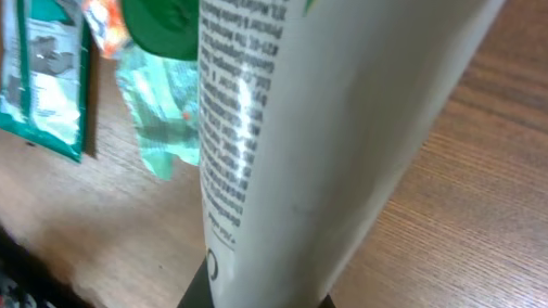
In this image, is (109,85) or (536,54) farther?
(109,85)

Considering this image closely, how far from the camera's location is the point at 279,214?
0.058 m

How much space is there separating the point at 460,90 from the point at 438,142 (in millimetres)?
31

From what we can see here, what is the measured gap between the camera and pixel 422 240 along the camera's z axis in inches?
8.81

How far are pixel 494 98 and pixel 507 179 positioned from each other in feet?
0.148

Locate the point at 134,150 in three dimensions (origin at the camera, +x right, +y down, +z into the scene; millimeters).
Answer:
(-127, -3, 313)

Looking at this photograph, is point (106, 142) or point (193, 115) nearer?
point (193, 115)

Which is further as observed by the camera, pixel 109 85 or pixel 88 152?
pixel 88 152

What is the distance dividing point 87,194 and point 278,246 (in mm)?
350

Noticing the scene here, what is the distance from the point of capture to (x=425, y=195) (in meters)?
0.219

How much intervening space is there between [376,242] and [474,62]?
123mm

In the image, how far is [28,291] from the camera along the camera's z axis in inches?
15.20

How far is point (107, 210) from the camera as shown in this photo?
342 mm

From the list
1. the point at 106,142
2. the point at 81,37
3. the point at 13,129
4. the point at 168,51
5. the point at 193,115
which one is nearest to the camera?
the point at 168,51

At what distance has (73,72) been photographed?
0.308m

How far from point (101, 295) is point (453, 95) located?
0.378 meters

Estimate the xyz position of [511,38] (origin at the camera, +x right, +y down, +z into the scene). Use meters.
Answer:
(0.123, -0.060, 0.188)

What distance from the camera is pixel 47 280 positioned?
40.9 cm

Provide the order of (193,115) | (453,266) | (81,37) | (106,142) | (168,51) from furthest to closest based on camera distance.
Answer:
(106,142)
(81,37)
(193,115)
(453,266)
(168,51)

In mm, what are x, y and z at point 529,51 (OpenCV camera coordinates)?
(130, -53, 186)

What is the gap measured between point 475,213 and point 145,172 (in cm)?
25.3

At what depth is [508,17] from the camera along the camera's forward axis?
187mm

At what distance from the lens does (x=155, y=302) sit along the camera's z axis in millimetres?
334
